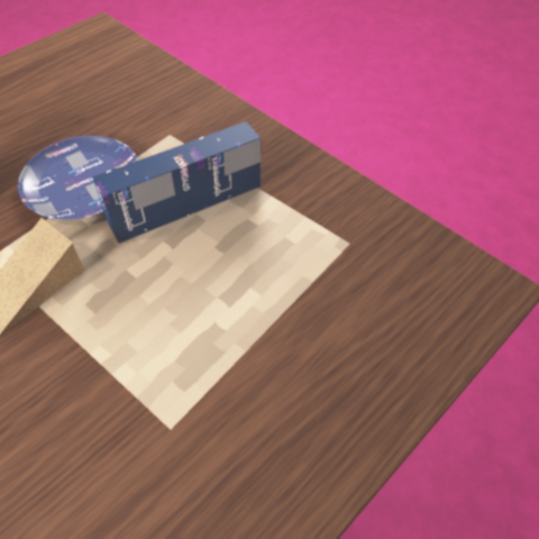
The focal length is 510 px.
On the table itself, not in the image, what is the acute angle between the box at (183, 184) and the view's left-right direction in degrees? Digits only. 30
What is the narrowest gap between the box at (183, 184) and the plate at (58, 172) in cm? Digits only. 1.2
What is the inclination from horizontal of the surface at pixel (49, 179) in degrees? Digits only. 0
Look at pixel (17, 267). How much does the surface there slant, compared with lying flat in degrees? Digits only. 23
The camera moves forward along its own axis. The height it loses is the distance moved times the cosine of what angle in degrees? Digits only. 36
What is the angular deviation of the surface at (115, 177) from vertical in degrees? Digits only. 90
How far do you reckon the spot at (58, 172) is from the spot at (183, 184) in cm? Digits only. 24.7
